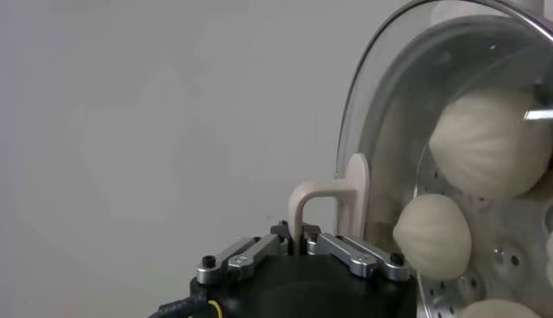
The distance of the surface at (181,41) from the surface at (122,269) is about 431 mm.
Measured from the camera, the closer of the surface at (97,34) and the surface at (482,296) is the surface at (482,296).
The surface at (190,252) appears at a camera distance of 524 mm.
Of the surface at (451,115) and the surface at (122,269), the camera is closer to the surface at (451,115).
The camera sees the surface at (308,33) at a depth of 499 mm.
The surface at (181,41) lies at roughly 493 mm from the camera.
